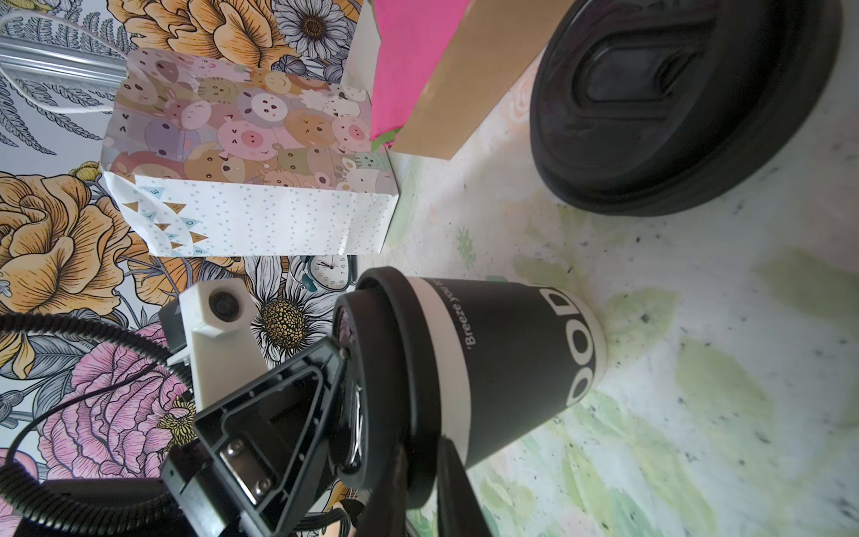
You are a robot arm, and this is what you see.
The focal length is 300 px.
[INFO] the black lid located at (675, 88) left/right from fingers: Right 7.9 cm
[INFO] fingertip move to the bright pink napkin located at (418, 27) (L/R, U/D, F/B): Left 0.4 cm, up 14.4 cm and forward 21.0 cm
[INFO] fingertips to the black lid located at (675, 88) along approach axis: 4.8 cm
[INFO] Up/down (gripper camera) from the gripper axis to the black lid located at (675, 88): Up
